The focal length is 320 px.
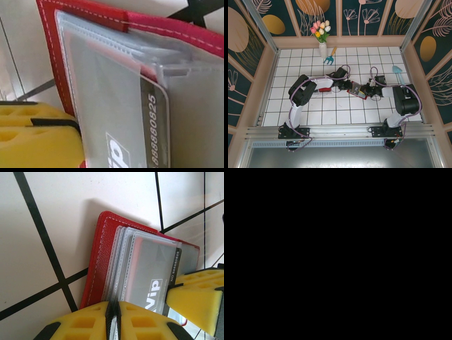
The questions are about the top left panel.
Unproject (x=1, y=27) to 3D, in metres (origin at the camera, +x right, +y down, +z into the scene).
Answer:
(-0.084, -0.043, 0.260)

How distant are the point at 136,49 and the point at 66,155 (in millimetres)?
69

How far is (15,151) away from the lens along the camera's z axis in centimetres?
12.0

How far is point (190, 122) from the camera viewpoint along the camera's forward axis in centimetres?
7.6

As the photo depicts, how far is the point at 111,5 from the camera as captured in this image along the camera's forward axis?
109 mm

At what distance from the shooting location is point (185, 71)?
70mm

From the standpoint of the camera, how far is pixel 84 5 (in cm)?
10.8

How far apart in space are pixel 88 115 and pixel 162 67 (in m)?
0.055

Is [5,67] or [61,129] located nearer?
[61,129]

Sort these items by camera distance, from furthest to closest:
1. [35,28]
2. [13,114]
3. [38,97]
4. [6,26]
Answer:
[6,26], [38,97], [35,28], [13,114]

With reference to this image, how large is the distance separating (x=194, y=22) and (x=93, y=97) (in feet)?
0.153

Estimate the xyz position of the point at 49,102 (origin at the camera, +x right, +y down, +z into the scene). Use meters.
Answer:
(-0.038, 0.011, 0.203)

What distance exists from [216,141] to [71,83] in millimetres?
69

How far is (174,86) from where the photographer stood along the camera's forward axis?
0.074m

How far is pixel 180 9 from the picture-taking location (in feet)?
0.262

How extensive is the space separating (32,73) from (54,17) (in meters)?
0.096

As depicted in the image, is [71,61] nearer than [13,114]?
Yes

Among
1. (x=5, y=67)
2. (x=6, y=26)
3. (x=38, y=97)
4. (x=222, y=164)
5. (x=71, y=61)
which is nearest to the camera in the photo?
(x=222, y=164)

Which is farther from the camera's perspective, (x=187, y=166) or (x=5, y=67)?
(x=5, y=67)

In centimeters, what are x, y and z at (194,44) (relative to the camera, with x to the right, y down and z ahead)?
(1.9, -0.9, 7.2)

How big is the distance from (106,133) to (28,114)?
0.213ft

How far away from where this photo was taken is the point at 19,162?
12.0 cm

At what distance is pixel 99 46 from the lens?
96 mm
